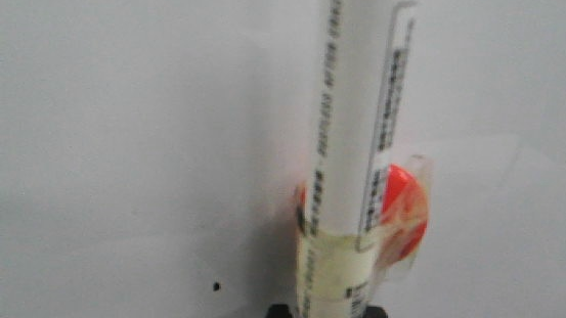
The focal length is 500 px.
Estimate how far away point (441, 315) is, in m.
0.152
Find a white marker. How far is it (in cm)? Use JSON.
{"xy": [366, 23], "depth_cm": 7.1}
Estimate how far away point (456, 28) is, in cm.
10.8
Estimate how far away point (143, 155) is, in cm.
10.2
